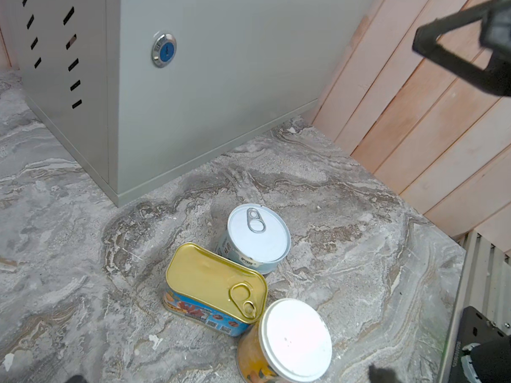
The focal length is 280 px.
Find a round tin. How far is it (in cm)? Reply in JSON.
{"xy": [254, 242], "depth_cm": 30.9}
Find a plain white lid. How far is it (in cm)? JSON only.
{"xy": [294, 333], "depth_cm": 24.5}
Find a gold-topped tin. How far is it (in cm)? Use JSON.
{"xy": [215, 293], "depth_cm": 27.4}
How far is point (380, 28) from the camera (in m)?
0.55
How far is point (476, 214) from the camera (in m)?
0.57
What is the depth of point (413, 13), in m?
0.51
